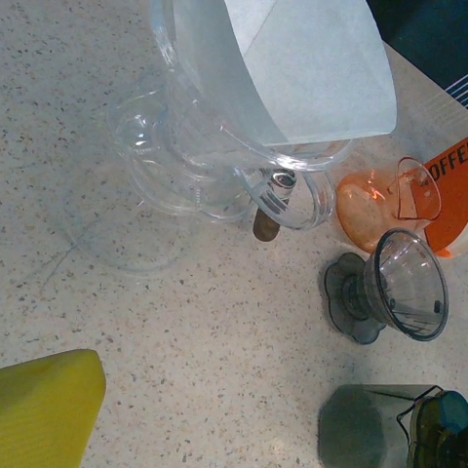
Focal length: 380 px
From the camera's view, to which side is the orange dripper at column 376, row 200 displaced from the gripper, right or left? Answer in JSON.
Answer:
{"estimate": "right"}
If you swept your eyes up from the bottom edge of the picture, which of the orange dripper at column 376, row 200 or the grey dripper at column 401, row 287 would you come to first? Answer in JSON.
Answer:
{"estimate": "the grey dripper"}
